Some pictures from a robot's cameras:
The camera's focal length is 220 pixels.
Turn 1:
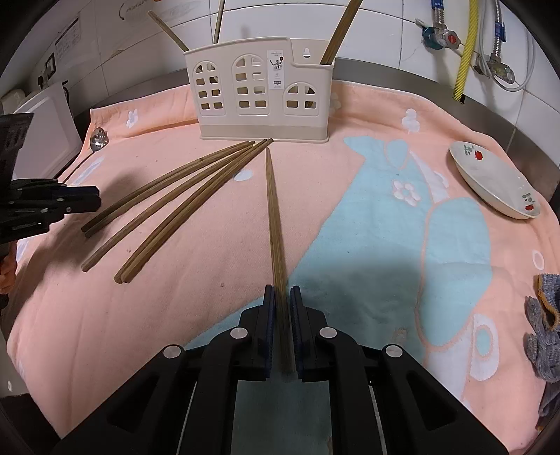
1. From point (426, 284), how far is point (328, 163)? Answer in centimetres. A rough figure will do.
Approximately 16 cm
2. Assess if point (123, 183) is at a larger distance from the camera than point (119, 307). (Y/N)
Y
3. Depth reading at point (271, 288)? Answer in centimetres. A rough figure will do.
Approximately 12 cm
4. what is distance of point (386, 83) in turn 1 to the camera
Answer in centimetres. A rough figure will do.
Approximately 25 cm
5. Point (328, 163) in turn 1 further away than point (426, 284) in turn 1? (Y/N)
Y
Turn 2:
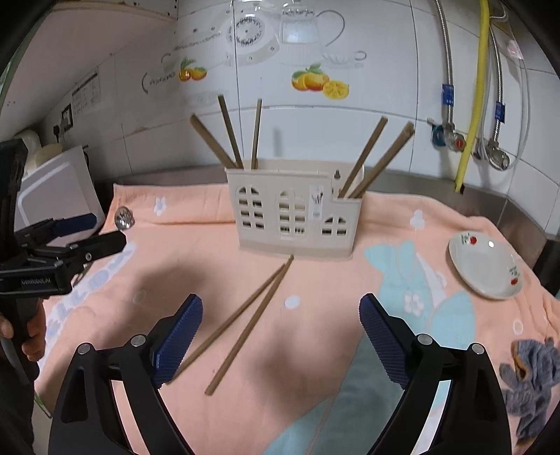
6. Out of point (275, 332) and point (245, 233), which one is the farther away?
Point (245, 233)
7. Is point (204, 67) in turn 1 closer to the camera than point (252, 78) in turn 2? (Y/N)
Y
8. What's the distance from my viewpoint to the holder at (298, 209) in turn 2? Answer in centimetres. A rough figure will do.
Approximately 29 cm
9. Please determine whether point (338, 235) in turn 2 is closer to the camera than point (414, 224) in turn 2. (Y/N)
Y
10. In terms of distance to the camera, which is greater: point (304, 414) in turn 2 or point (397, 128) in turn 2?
Point (397, 128) in turn 2
